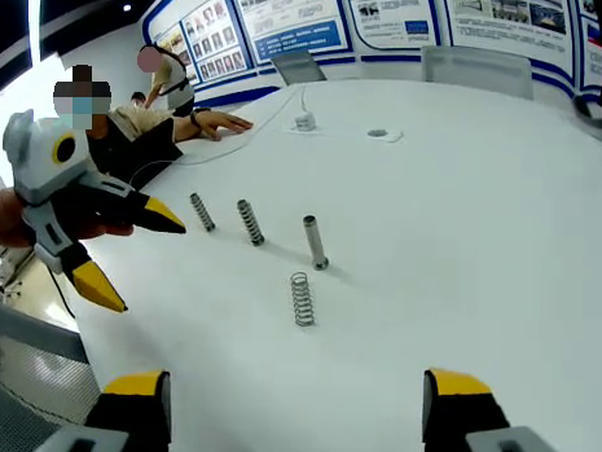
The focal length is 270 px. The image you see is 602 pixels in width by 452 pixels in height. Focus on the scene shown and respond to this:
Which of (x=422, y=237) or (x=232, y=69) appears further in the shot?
(x=232, y=69)

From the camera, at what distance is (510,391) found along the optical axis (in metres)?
0.124

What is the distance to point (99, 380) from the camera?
203 millimetres

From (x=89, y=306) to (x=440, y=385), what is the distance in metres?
0.433

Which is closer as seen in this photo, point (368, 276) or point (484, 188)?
point (368, 276)

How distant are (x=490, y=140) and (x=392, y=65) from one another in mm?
1857

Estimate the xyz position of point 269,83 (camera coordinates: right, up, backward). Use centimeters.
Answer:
(-33.3, 156.8, -268.9)

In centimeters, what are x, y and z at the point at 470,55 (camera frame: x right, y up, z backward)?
(59.3, 61.8, -68.2)

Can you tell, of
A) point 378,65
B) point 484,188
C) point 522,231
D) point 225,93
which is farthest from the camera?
point 225,93

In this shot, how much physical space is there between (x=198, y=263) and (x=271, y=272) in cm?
10.4

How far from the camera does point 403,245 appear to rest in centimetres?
26.4

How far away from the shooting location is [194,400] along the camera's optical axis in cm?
17.9

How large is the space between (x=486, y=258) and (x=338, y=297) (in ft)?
0.503

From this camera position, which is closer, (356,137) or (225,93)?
(356,137)

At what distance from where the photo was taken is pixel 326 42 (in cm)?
200.7

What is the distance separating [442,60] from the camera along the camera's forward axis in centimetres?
76.1

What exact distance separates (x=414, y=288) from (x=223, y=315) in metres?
0.181

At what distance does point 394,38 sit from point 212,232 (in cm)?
213.4

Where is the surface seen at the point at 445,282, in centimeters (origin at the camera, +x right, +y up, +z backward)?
(13.0, -4.9, -21.6)

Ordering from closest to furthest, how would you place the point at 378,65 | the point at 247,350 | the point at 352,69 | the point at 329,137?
the point at 247,350 < the point at 329,137 < the point at 378,65 < the point at 352,69

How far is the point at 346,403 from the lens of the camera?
0.522ft

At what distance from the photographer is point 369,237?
0.932 feet

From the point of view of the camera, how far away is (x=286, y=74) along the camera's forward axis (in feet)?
5.867
